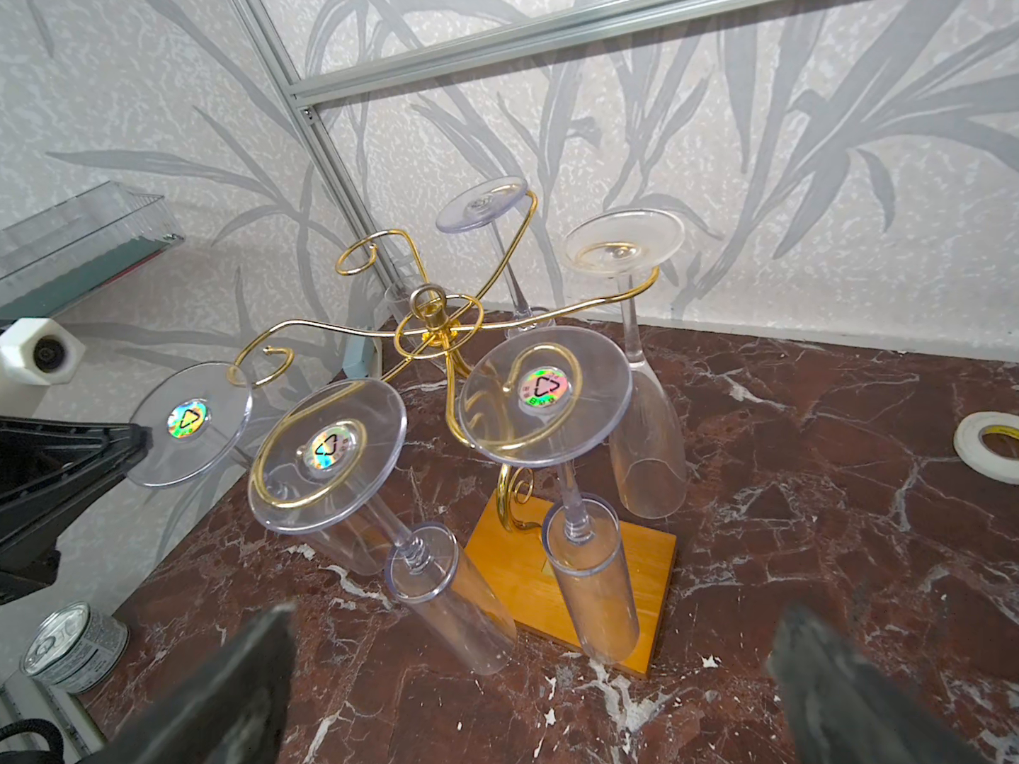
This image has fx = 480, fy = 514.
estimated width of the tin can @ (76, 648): 10 cm
